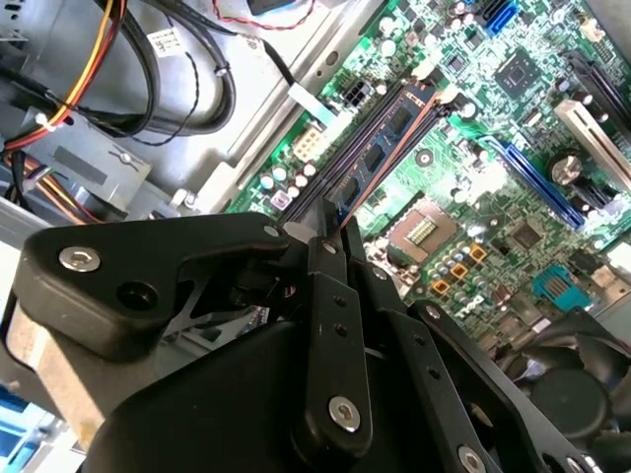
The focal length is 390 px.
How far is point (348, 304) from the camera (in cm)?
9.2
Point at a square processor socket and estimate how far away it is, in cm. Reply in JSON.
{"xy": [426, 227], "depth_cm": 28.0}
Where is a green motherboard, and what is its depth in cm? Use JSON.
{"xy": [467, 236], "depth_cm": 28.7}
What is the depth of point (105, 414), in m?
0.057
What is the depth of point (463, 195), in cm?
27.1
